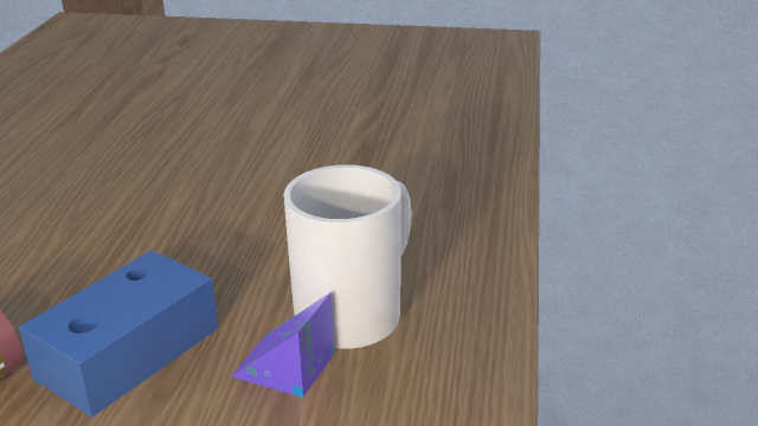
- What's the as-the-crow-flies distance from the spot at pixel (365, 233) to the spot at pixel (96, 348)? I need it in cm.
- 19.1 centimetres.
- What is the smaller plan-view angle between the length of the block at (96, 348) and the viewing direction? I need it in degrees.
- 37°.
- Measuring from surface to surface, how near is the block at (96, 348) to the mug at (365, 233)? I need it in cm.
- 5.7 centimetres.
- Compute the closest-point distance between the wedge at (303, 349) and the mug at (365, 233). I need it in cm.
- 0.5 centimetres.
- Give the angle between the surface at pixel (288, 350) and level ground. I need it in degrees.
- 90°.
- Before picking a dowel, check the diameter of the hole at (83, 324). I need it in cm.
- 2.0 centimetres.
